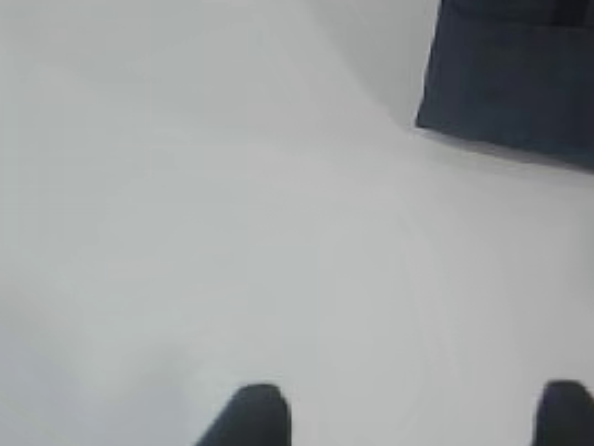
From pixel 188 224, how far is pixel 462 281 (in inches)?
4.67

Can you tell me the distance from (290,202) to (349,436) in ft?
0.355

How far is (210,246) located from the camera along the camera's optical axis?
45.5 centimetres

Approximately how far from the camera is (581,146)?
42.6 centimetres

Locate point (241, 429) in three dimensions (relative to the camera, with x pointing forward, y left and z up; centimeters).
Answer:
(10.5, 0.5, -2.0)

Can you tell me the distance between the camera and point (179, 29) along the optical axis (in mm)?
527

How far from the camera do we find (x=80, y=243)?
0.466 m

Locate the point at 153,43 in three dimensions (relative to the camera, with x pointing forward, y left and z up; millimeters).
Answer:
(525, 68, 86)

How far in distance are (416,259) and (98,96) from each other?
175 millimetres

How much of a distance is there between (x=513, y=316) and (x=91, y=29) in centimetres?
25.5

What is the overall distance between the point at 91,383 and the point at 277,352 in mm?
72

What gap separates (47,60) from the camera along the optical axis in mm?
529

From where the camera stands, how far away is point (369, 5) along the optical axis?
0.517 meters

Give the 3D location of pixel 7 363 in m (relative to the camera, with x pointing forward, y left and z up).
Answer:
(0.439, 0.112, -0.054)

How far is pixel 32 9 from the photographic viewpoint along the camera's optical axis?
21.63 inches

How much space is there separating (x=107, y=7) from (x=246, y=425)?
18.21 inches

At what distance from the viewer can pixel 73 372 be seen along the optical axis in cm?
43.2

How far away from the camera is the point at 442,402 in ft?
1.313

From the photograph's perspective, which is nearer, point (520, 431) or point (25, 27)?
point (520, 431)
